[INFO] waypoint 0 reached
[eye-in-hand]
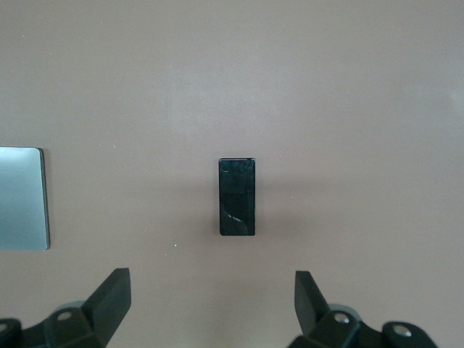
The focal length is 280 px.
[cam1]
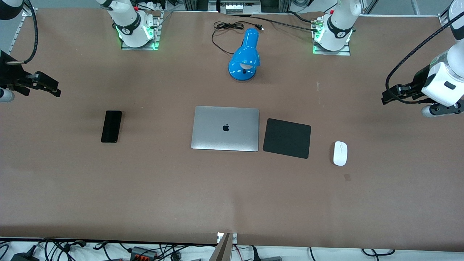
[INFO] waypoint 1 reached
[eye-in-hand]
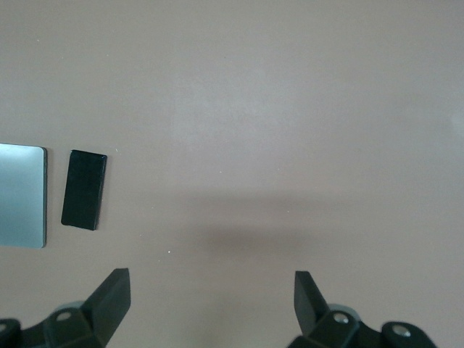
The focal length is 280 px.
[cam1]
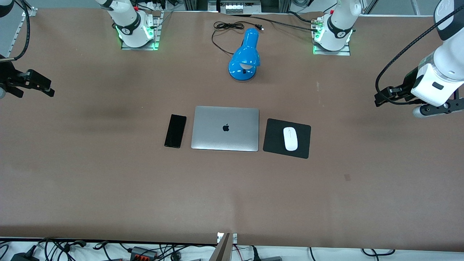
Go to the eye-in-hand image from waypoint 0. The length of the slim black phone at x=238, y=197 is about 15 cm.
